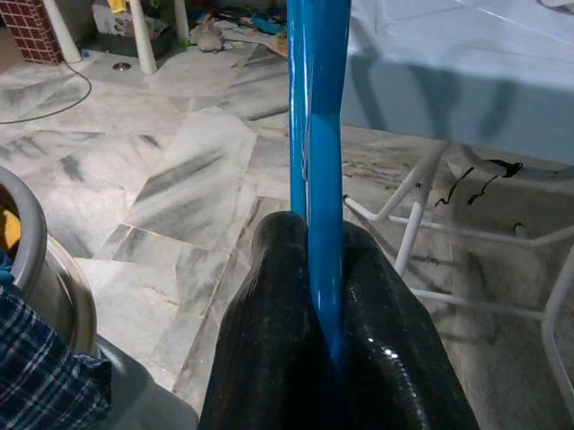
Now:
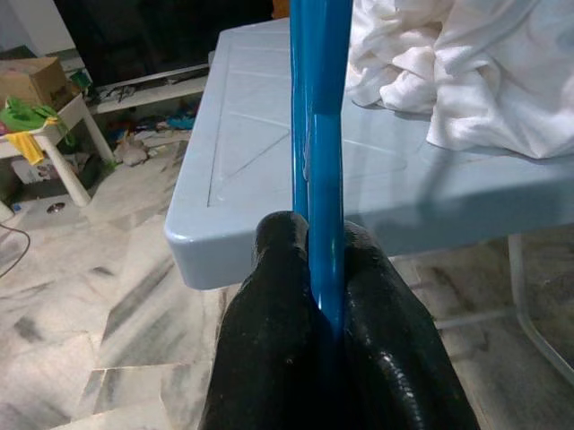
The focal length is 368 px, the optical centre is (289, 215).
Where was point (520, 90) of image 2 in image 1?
out of view
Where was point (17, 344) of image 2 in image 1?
[60, 176]
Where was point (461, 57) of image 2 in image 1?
out of view
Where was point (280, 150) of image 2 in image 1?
[454, 20]
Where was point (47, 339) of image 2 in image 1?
[86, 182]
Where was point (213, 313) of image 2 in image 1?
[243, 215]
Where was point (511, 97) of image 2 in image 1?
out of view
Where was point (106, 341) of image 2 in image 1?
[138, 203]
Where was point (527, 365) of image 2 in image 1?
[527, 370]
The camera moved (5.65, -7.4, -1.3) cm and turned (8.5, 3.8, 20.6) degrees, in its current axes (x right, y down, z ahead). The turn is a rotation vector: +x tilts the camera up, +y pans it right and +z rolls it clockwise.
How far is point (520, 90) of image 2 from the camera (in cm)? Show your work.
Match in image 1: out of view, so can't triangulate
Depth ~ 22.8 cm
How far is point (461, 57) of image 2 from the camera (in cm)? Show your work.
Match in image 1: out of view, so can't triangulate
Depth ~ 24.2 cm
